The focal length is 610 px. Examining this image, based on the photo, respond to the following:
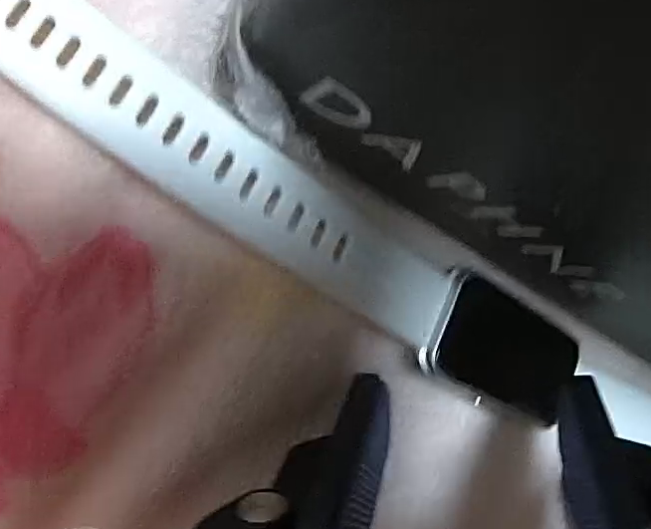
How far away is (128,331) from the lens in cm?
12.4

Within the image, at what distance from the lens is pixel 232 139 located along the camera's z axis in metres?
0.126

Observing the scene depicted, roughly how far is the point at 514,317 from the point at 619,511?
7.3cm

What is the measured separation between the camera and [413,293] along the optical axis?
143 millimetres

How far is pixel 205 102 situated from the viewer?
12.4 centimetres

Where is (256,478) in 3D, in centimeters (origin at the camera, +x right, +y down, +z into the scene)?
(-1.8, 4.9, 13.6)

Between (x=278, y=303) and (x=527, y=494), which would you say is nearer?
(x=278, y=303)

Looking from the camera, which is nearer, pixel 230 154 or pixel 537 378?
pixel 230 154

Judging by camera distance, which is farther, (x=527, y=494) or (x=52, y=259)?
(x=527, y=494)

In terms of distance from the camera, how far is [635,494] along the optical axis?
8.1 centimetres

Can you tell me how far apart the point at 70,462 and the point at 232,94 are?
8.6 cm

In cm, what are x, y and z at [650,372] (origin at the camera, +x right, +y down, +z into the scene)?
(9.5, 3.3, 16.2)

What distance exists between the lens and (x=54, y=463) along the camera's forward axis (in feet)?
0.393

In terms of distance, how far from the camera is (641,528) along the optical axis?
0.074 m

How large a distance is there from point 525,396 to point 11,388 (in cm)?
12.3

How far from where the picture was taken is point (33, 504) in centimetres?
11.8

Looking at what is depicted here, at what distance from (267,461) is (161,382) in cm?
3.1

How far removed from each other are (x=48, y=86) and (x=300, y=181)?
0.191 feet

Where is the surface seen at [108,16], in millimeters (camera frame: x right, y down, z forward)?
(-47, -50, 115)

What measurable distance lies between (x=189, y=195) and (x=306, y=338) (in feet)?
0.133

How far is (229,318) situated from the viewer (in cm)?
13.1
